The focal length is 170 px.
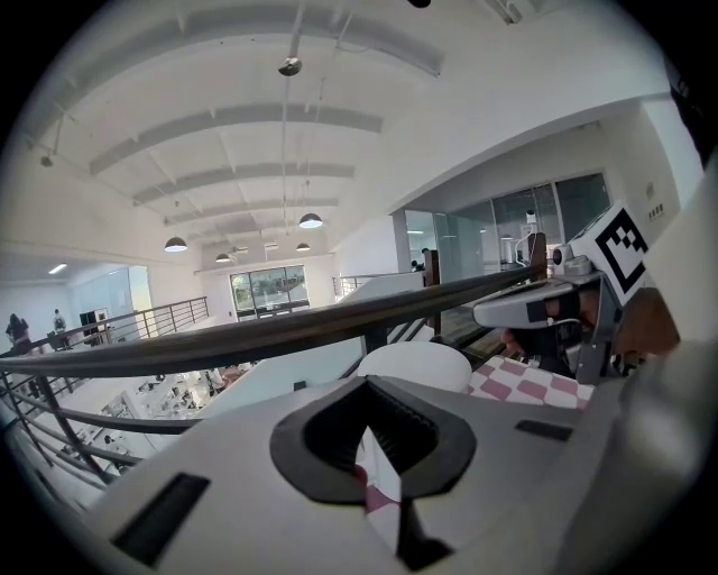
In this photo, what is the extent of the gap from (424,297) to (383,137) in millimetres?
3402

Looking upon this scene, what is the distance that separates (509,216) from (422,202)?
70.81 inches

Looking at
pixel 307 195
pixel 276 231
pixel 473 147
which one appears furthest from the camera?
pixel 276 231

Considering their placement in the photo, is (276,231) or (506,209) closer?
(506,209)

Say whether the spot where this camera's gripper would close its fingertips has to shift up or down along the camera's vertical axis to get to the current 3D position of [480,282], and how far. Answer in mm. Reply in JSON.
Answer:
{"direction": "up", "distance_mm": 82}

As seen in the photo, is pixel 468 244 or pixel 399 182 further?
pixel 468 244

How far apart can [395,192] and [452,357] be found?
2.98m

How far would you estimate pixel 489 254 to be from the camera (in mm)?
3212

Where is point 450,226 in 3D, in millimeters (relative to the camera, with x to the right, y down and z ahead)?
(2336, -1676, 3984)

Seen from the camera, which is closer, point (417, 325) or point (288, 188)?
point (417, 325)

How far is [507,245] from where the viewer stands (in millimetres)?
2779

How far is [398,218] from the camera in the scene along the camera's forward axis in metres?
3.28

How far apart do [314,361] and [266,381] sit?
62.7cm

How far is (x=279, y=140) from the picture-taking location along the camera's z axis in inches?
93.65

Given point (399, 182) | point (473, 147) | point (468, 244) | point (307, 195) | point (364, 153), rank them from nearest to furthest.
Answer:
point (473, 147) < point (399, 182) < point (364, 153) < point (468, 244) < point (307, 195)

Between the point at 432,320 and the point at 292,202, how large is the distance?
4.97 m

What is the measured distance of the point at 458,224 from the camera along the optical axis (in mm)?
3793

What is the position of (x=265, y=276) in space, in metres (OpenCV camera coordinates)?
(-3.400, -0.471, 5.518)

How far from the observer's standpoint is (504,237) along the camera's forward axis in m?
2.75

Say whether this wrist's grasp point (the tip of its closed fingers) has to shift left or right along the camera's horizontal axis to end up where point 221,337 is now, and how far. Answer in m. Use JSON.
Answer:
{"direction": "left", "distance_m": 0.272}

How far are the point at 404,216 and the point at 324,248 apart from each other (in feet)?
12.02

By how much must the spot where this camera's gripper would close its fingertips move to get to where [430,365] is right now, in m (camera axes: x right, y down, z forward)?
(0.075, 0.037, 0.075)

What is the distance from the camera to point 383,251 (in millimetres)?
3691

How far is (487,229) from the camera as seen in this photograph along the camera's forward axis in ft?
10.23

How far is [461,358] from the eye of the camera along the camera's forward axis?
0.617 feet

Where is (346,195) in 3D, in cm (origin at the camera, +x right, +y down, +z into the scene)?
(-43.0, -267.1, 441.9)

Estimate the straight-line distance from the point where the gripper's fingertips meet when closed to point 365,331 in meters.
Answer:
0.28
